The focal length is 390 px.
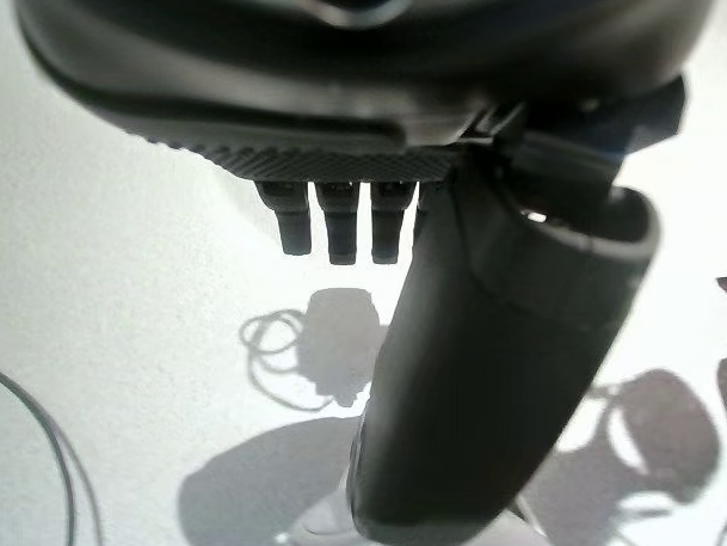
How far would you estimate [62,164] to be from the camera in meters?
0.608

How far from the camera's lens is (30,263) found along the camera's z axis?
1.845 feet

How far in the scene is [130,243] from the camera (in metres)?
0.562

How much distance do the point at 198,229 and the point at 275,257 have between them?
0.391 feet

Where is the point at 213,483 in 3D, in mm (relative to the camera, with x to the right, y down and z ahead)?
(-184, 257, 489)

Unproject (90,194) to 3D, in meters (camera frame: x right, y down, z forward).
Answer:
(-0.403, -0.117, 0.587)

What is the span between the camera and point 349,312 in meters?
0.532

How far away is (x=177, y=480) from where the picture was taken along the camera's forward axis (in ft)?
1.615

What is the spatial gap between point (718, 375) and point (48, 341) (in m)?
0.876

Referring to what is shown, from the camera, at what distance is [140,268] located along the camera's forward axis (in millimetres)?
551

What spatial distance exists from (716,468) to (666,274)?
24.4 centimetres

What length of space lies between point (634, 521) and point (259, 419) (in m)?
0.460

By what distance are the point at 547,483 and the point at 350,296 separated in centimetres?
33.2

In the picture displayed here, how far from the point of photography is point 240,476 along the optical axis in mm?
489

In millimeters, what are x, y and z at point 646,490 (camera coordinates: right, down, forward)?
(335, 257, 454)

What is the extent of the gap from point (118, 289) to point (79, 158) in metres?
0.234

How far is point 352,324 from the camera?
1.728 feet

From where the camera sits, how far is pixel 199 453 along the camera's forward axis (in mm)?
495
